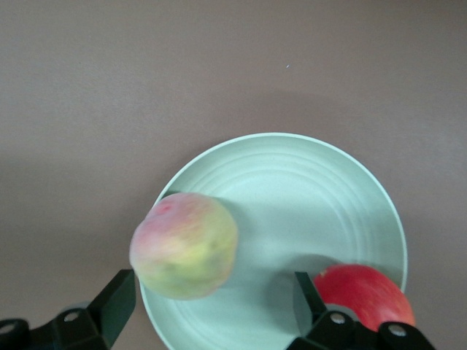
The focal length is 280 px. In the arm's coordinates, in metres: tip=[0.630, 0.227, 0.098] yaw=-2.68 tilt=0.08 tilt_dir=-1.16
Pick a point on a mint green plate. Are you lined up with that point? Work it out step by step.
Mint green plate: at (310, 211)
Spot straight below the gripper: (219, 258)
Gap right in the image ≈ 0.080 m
Gap up in the image ≈ 0.024 m
Image right, in the arm's axes = (cos(yaw), sin(yaw)) = (cos(-2.68), sin(-2.68)) = (-0.895, -0.445)
Image up, in the arm's axes = (-sin(yaw), cos(yaw)) = (0.445, -0.895)
Move = gap right × image right + gap up × image up = 0.080 × (-0.895, -0.445) + 0.024 × (0.445, -0.895) = (-0.061, -0.057) m
Goal = tip + move = (0.630, 0.227) + (-0.061, -0.057) = (0.569, 0.170) m
Distance to move = √((-0.061)² + (-0.057)²) = 0.083 m
Lined up (within 0.02 m)? 0.083 ≥ 0.02, so no
